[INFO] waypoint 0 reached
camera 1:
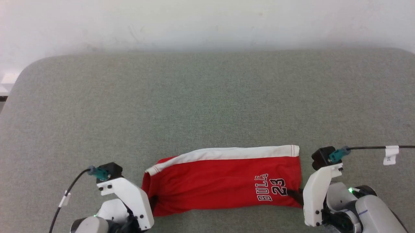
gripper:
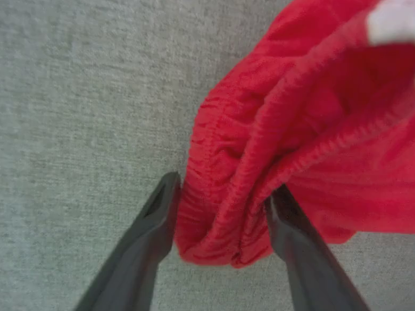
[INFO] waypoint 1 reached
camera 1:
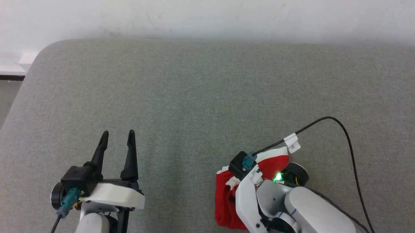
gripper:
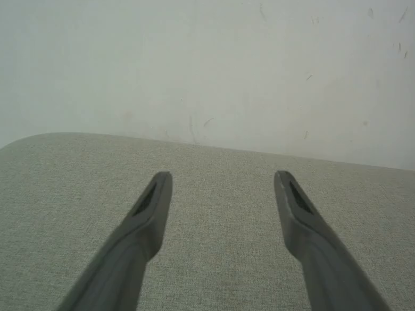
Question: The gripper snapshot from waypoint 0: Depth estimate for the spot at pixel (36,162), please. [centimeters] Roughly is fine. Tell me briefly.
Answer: 11 centimetres, roughly.

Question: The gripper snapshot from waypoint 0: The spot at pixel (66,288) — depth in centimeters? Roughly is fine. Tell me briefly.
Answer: Roughly 12 centimetres.

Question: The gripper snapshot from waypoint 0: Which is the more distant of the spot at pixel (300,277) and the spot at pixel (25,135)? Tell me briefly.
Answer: It's the spot at pixel (25,135).

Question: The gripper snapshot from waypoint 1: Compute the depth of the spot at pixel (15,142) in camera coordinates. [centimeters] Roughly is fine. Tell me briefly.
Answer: That's 49 centimetres.

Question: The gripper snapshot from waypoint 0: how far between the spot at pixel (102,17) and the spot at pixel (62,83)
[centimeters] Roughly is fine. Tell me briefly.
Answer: I'd say 3 centimetres.

